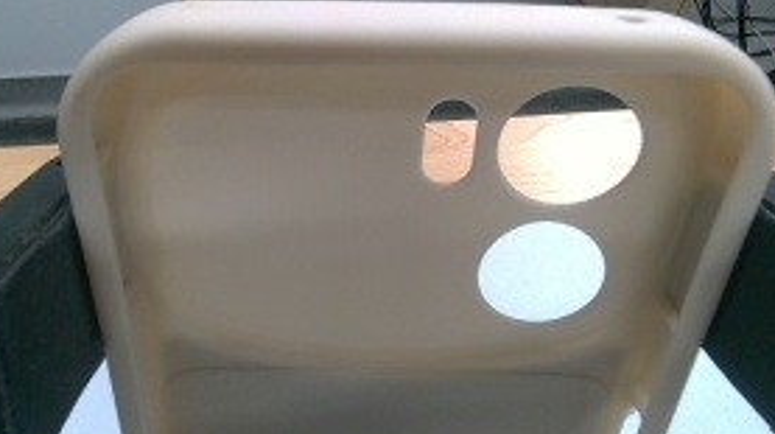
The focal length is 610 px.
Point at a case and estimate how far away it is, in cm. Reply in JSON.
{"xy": [320, 343], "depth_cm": 9.1}
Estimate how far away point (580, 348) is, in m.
0.092
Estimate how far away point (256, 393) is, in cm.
9.6
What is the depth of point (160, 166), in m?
0.077
